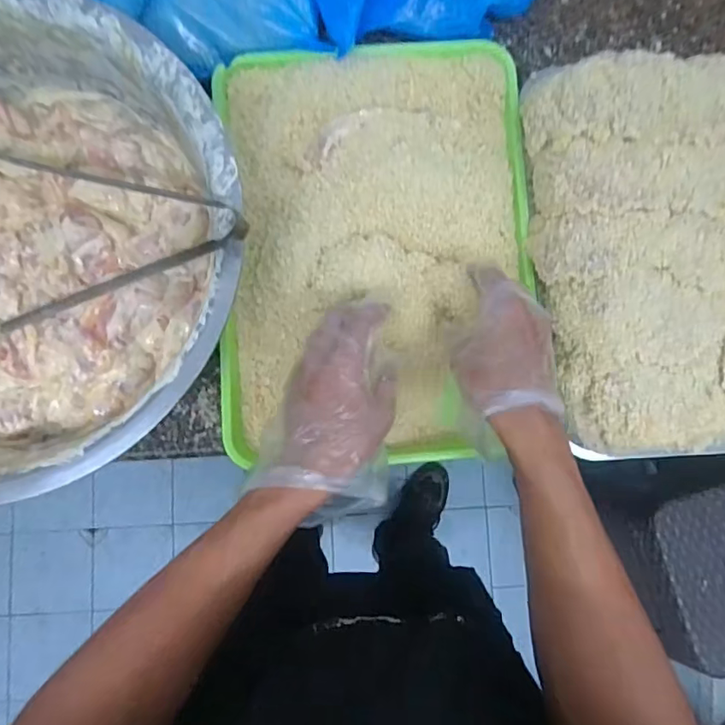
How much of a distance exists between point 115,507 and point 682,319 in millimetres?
1333

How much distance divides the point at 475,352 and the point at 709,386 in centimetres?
21.3

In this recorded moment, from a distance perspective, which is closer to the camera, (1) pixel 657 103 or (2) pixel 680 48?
(1) pixel 657 103

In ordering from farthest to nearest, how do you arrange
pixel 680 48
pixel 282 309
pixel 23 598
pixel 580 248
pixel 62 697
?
pixel 23 598
pixel 680 48
pixel 282 309
pixel 580 248
pixel 62 697

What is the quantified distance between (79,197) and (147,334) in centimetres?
14.3

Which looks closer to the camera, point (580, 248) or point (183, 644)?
point (183, 644)

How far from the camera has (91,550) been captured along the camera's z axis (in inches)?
52.68

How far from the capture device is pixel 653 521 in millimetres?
824

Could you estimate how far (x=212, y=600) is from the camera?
0.34m

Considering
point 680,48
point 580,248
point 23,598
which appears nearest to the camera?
point 580,248

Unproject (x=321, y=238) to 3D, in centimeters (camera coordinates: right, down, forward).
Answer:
(-3.7, -11.3, 47.9)

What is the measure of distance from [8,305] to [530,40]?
589 mm

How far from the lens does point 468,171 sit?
50.1 cm

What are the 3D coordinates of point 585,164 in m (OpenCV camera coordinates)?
(0.189, -0.168, 0.446)

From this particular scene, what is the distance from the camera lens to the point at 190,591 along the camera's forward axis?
0.34m

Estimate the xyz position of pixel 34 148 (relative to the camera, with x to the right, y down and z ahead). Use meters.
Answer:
(-0.297, -0.194, 0.474)

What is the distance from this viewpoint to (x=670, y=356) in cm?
43.7

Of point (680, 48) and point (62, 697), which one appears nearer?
point (62, 697)

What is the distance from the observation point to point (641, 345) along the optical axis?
43.6 cm

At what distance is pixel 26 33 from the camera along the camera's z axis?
1.478 ft

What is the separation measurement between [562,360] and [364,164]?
25.2 cm

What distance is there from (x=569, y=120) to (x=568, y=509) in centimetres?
32.3

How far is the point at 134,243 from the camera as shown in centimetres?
47.4
